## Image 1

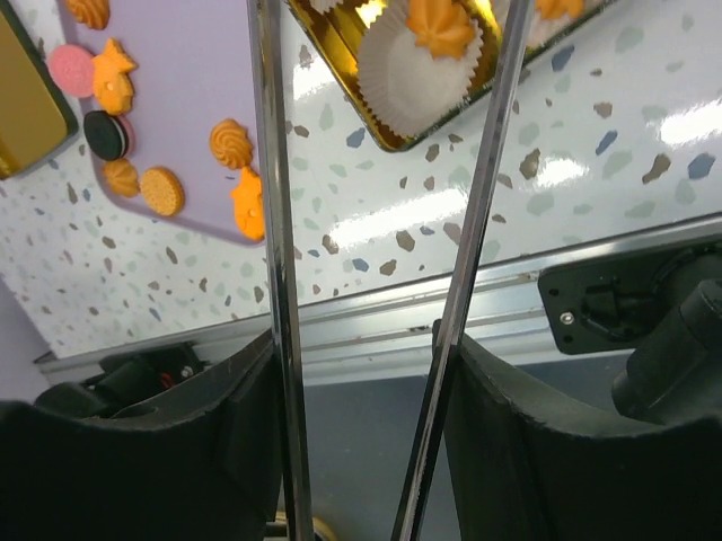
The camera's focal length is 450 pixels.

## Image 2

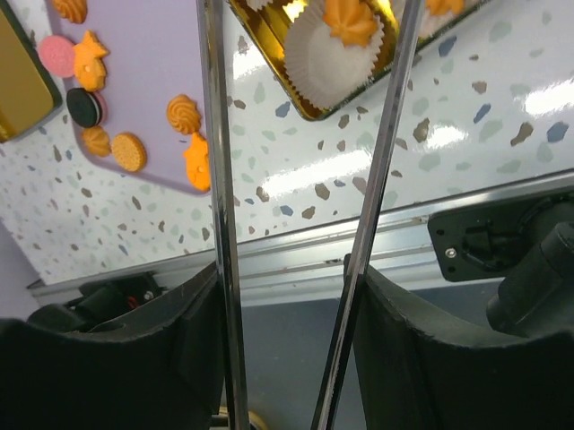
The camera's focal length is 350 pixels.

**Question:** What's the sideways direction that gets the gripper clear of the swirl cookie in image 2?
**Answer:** right

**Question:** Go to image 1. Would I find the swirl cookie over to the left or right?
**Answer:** left

